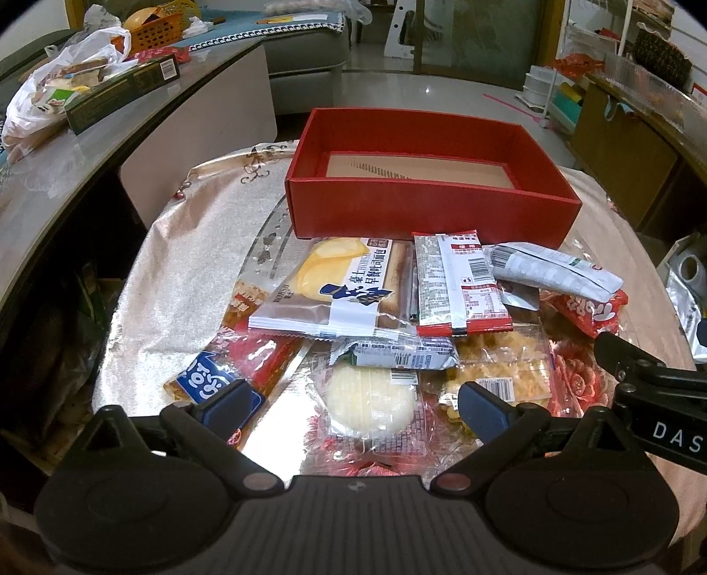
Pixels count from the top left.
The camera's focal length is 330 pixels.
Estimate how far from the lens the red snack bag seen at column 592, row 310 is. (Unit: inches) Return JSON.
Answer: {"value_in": 9.6}
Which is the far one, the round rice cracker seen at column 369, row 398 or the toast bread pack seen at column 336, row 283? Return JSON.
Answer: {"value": "toast bread pack"}
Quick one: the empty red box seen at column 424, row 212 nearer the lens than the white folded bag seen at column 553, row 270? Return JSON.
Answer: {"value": false}
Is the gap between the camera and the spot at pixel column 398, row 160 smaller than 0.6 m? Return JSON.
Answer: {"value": true}
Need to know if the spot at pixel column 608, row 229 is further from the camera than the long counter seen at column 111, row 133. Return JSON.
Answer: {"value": true}
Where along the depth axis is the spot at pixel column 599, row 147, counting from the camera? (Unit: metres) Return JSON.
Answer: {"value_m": 0.625}
